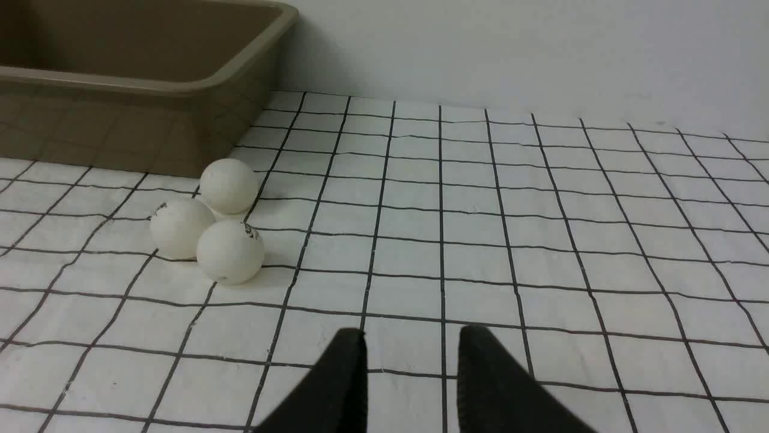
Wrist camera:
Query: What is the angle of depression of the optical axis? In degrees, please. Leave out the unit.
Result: 36
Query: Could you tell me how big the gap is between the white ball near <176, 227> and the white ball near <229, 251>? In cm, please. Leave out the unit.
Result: 1.6
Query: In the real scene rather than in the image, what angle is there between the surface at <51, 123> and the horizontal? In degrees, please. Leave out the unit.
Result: 76
